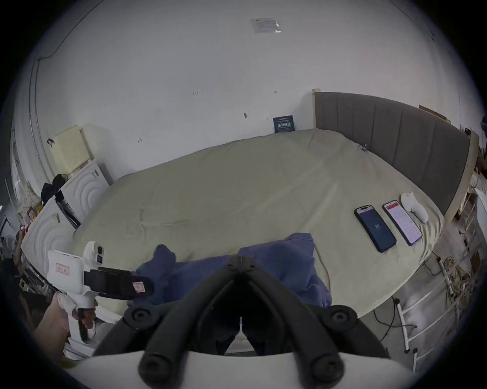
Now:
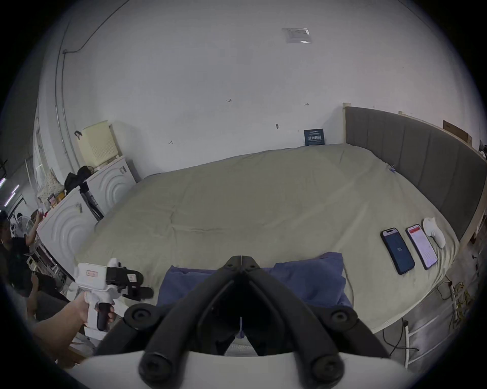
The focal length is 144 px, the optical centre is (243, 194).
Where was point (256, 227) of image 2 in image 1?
[222, 215]
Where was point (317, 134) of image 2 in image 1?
[287, 120]
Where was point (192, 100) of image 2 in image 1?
[159, 96]
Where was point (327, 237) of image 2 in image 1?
[296, 219]
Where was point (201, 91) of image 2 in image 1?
[167, 86]
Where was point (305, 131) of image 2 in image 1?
[274, 119]
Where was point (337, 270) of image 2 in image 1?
[307, 251]
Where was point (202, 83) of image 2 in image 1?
[169, 78]
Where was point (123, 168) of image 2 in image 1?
[96, 172]
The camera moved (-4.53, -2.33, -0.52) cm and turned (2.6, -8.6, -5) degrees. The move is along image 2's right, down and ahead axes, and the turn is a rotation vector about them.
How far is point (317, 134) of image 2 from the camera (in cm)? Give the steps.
Match in image 1: (287, 120)
Lens distortion: too large to triangulate
Depth ≈ 104.7 cm
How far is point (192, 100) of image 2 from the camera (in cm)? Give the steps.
Match in image 1: (159, 96)
Lens distortion: too large to triangulate
Depth ≈ 98.6 cm
